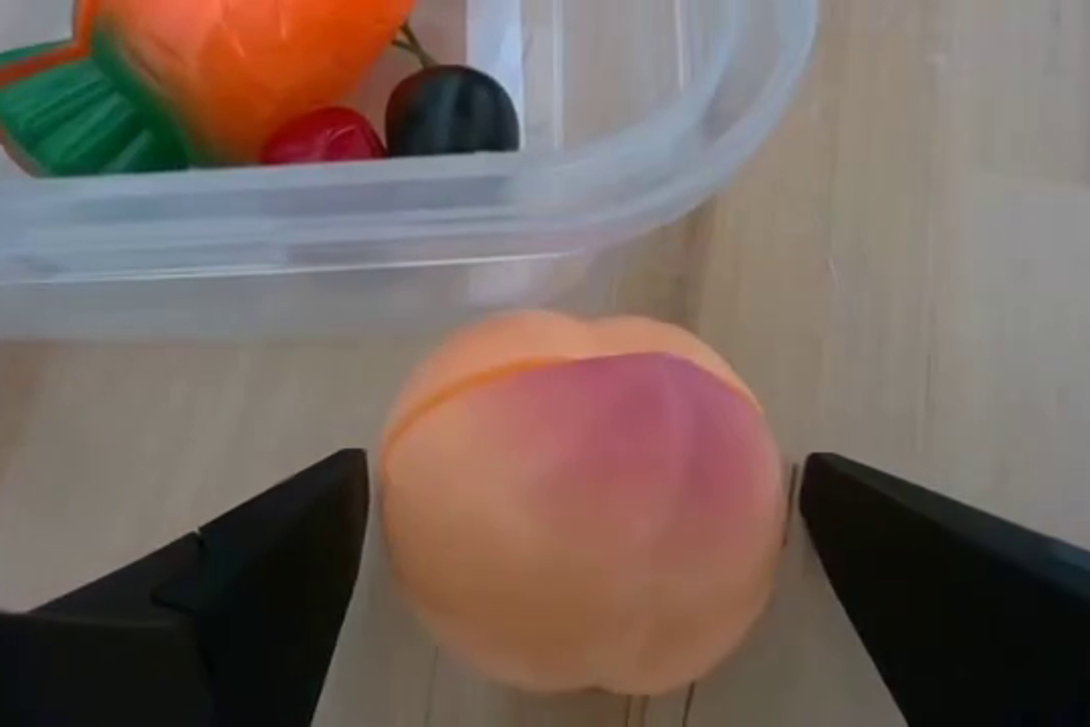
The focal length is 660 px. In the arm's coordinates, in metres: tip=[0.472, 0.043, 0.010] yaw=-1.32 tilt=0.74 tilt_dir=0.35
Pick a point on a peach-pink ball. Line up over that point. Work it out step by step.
Peach-pink ball: pixel (578, 513)
Where the gripper would land: (582, 481)
Gap right in the picture ≈ -0.001 m
Gap up in the picture ≈ -0.010 m
Picture right, in the arm's axes = (cos(yaw), sin(yaw)) = (cos(-1.32), sin(-1.32)) = (0.248, -0.969)
Picture up, in the arm's axes = (-sin(yaw), cos(yaw)) = (0.969, 0.248)
Move = gap right * picture right + gap up * picture up = -0.001 * (0.248, -0.969) + (-0.010) * (0.969, 0.248) = (-0.010, -0.002) m
Goal = tip + move = (0.472, 0.043) + (-0.010, -0.002) = (0.462, 0.041) m
Length of the move = sqrt((-0.010)^2 + (-0.002)^2) = 0.010 m
Lined up already (within 0.02 m)? 0.010 < 0.02, so yes
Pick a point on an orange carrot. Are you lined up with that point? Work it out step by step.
Orange carrot: pixel (239, 59)
Where the gripper would land: (582, 481)
Gap right in the picture ≈ -0.053 m
Gap up in the picture ≈ 0.062 m
Picture right, in the arm's axes = (cos(yaw), sin(yaw)) = (cos(-1.32), sin(-1.32)) = (0.248, -0.969)
Picture up, in the arm's axes = (-sin(yaw), cos(yaw)) = (0.969, 0.248)
Move = gap right * picture right + gap up * picture up = -0.053 * (0.248, -0.969) + 0.062 * (0.969, 0.248) = (0.047, 0.067) m
Goal = tip + move = (0.472, 0.043) + (0.047, 0.067) = (0.519, 0.110) m
Length of the move = sqrt(0.047^2 + 0.067^2) = 0.082 m
Lined up (within 0.02 m)? 0.082 >= 0.02, so no
